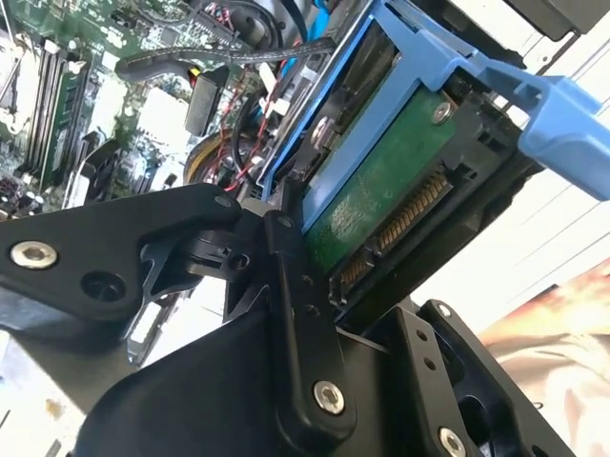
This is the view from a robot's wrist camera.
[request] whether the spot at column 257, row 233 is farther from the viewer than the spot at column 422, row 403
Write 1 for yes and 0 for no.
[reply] 1
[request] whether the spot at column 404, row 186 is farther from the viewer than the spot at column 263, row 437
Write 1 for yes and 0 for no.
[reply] 1
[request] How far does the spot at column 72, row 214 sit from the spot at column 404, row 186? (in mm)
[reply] 77
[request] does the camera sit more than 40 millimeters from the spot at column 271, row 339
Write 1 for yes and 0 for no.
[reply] 1
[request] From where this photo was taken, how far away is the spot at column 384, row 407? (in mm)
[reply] 82
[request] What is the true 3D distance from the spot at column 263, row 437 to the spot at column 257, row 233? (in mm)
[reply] 61
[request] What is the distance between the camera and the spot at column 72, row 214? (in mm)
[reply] 78
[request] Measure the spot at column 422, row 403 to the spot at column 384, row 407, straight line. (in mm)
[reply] 9
